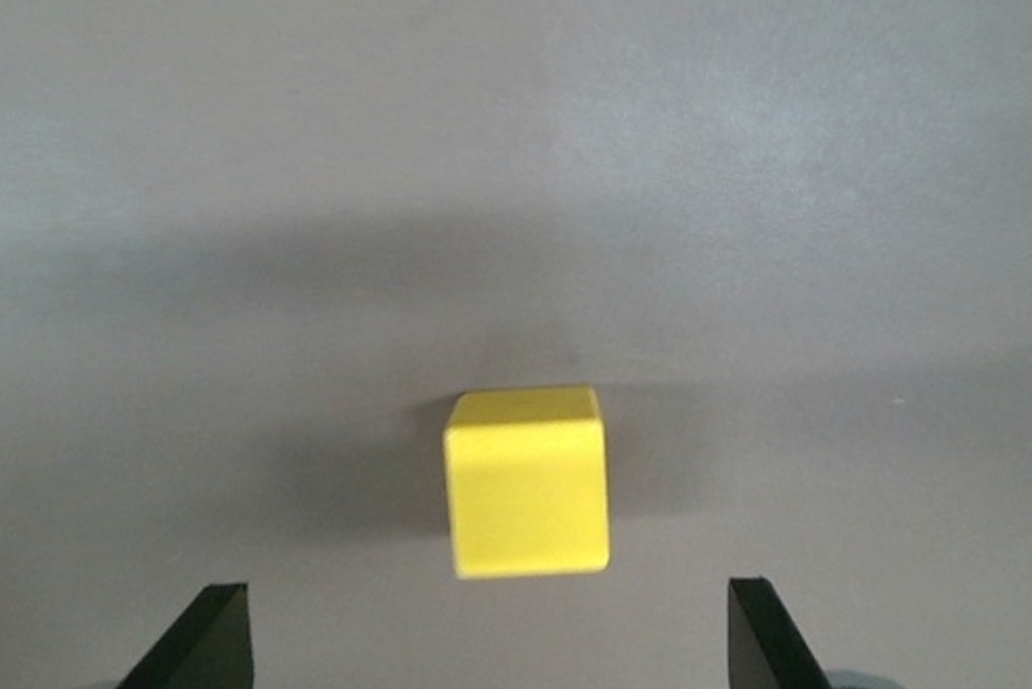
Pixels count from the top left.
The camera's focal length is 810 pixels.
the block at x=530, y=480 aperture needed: 5.0 centimetres
